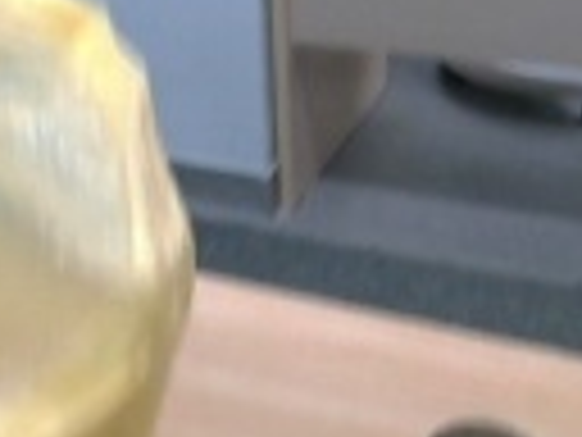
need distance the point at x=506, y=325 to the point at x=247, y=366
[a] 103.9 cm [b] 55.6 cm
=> a
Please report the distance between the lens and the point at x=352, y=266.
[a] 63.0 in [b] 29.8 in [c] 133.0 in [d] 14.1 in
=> a
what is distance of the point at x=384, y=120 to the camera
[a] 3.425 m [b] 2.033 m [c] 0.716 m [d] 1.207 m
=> b
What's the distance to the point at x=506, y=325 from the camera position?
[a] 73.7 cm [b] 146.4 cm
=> b
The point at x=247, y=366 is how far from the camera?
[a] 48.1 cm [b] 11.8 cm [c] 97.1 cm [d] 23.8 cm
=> a
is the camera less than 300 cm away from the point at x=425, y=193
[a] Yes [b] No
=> a
